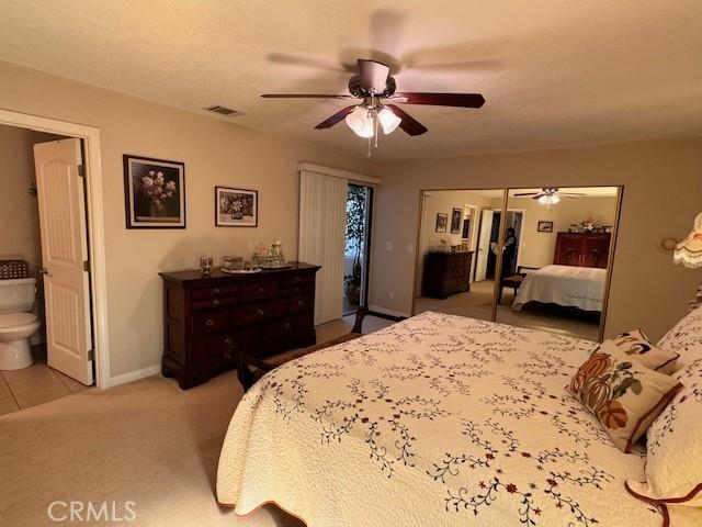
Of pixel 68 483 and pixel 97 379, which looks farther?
pixel 97 379

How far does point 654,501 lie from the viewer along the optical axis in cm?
97

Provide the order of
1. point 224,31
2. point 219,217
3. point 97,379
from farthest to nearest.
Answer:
point 219,217 → point 97,379 → point 224,31

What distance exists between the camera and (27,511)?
1737 millimetres

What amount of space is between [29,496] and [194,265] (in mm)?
2004

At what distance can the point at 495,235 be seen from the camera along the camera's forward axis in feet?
15.3

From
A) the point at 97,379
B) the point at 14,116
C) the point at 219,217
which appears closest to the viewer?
the point at 14,116

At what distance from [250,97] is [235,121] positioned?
839 millimetres

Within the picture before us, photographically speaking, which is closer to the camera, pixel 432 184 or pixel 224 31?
pixel 224 31

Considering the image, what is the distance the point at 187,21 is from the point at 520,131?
2985mm

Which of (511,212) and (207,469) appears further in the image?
(511,212)

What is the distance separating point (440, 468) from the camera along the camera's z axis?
1136 millimetres

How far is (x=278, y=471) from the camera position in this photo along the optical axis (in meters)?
1.55

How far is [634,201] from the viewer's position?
3.66 m

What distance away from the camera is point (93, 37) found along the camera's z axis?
1903mm

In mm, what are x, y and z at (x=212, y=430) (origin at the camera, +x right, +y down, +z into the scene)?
(-967, 1166, 2441)

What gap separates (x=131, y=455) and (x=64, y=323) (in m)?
1.59

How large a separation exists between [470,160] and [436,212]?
0.86 metres

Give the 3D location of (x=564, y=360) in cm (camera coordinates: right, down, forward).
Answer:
(123, 56, 202)

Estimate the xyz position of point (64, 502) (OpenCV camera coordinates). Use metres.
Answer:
(-1.48, 1.23, 1.80)

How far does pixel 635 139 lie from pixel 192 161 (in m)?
4.39

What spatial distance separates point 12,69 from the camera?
7.44ft

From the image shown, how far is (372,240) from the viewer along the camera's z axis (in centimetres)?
567
